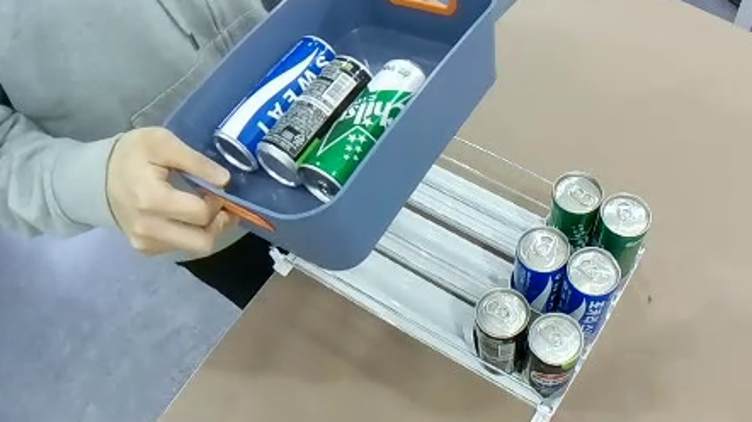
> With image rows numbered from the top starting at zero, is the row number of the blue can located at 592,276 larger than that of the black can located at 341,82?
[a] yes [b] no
a
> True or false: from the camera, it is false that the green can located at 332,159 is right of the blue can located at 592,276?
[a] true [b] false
a
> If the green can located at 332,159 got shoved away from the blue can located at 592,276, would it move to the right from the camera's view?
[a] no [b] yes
a
